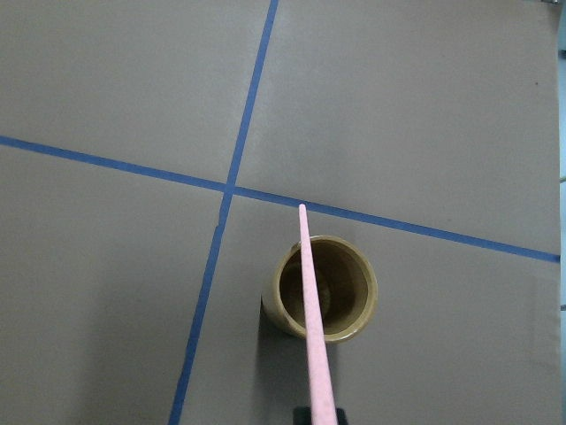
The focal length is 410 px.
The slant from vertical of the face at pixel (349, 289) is 3°.
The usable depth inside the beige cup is 11 cm.
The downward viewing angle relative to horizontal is 73°.
